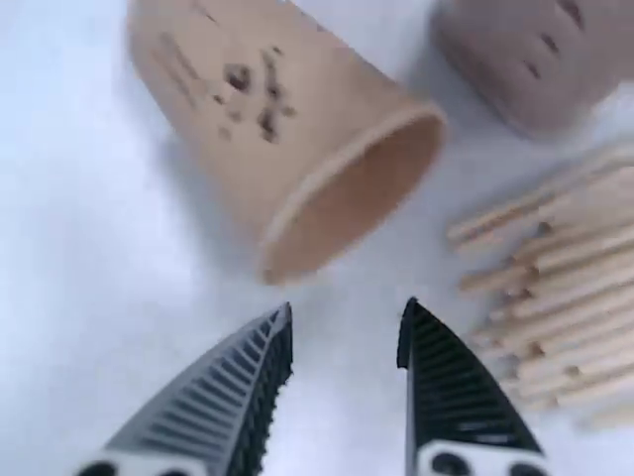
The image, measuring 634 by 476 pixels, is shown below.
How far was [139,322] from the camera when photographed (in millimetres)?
190

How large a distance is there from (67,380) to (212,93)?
0.493ft

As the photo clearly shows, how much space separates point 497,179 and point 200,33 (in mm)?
112

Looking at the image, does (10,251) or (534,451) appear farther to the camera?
(10,251)

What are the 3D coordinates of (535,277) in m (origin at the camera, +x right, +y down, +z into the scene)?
(0.075, 0.013, 0.155)

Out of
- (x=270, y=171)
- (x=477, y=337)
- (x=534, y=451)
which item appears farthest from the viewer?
(x=477, y=337)

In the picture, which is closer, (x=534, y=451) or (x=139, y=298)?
(x=534, y=451)

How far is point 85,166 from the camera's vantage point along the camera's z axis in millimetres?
198

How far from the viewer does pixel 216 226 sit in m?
0.185

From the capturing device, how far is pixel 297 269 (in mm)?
154

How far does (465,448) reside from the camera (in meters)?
0.075

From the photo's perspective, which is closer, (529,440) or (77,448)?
(529,440)

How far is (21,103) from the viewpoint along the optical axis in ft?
0.672

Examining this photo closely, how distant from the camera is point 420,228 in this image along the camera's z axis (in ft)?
0.555

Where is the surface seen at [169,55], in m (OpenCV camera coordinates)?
(-0.041, -0.051, 0.124)

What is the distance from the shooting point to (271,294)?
0.179 metres

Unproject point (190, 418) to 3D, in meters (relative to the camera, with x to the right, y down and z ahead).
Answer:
(-0.024, 0.034, 0.085)

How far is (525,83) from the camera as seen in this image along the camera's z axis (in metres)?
0.140

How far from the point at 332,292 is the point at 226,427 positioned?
0.095m

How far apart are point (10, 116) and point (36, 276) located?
7.5cm

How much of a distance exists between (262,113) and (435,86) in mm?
89

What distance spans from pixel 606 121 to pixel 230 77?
13.1 centimetres

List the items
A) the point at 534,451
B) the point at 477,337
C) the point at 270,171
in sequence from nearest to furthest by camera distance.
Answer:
1. the point at 534,451
2. the point at 270,171
3. the point at 477,337
